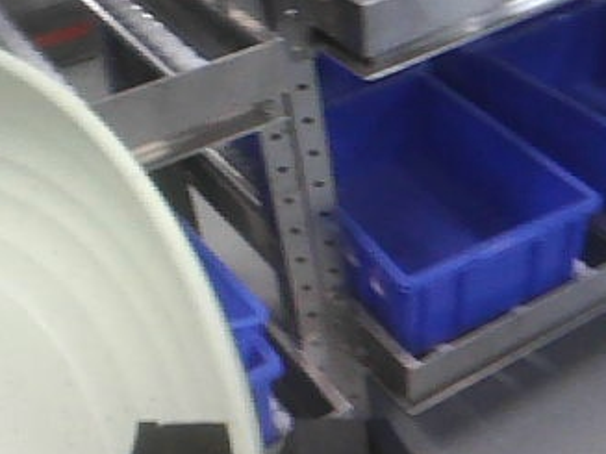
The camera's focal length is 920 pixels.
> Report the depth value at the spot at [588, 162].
roughly 5.1 feet
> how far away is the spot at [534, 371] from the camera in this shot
roughly 5.2 feet
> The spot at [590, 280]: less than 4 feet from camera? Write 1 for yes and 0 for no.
0
